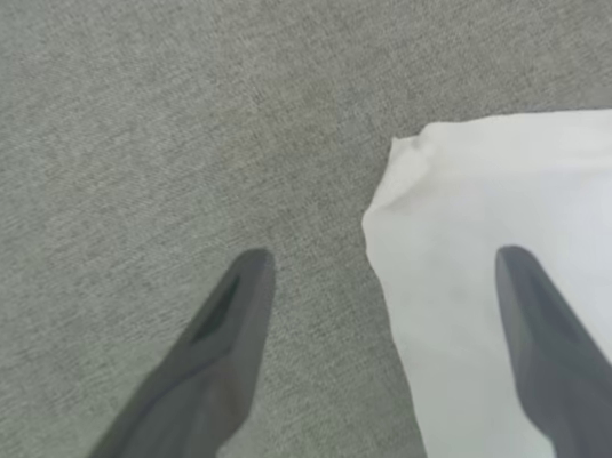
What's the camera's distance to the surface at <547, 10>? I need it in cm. Estimated at 16.1 cm.
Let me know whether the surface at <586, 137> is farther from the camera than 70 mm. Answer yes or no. yes
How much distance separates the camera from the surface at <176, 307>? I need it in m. Around 0.171 m.
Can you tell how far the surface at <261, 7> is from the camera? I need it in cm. I'd estimate 17.8 cm.
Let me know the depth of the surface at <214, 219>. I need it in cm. Depth: 17.2 cm.
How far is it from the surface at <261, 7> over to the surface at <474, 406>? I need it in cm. Estimated: 13.6 cm.
